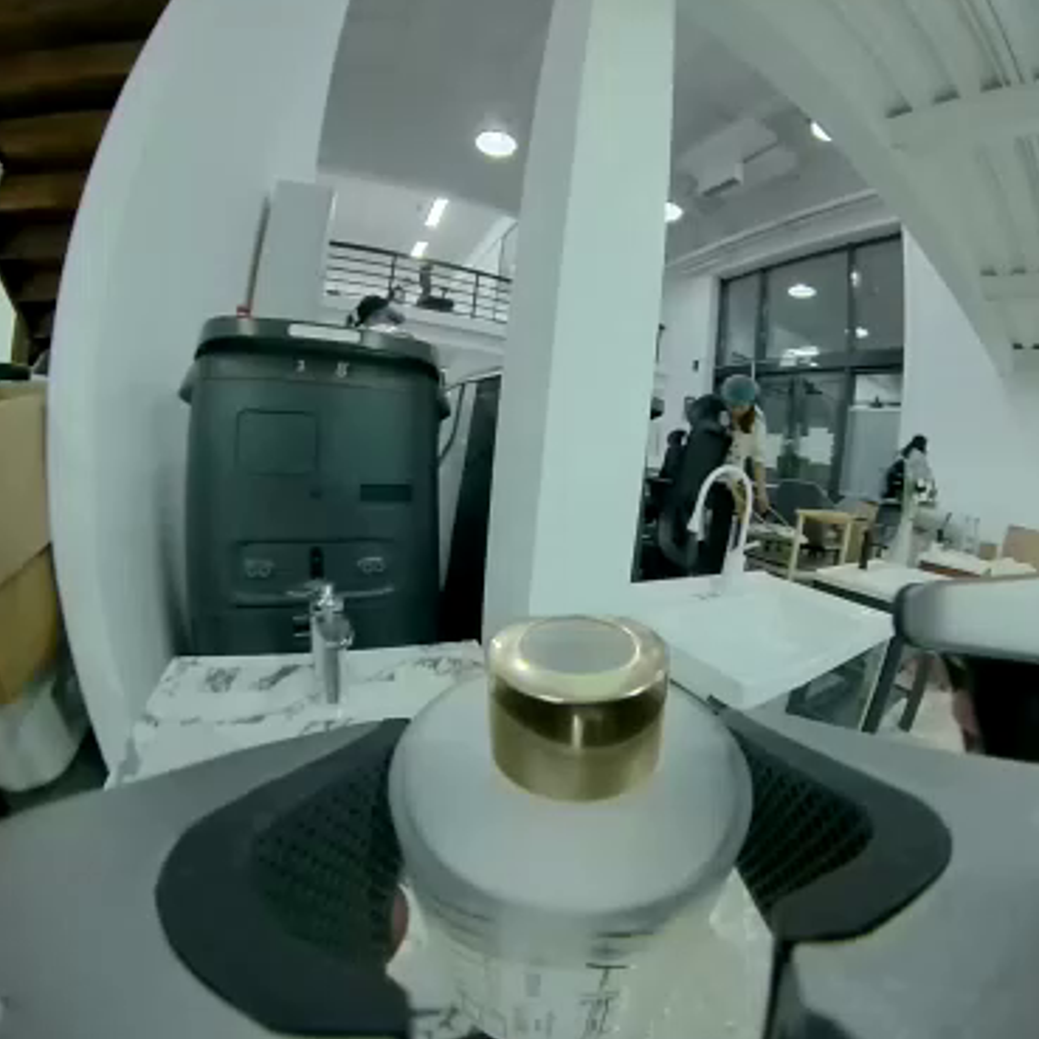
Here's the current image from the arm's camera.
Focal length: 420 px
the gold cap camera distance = 0.060 m.
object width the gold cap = 0.029 m.
